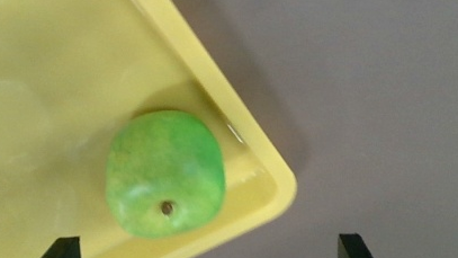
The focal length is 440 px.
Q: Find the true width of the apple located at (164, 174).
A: 7.3 cm.
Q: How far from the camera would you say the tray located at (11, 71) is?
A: 27.5 cm.
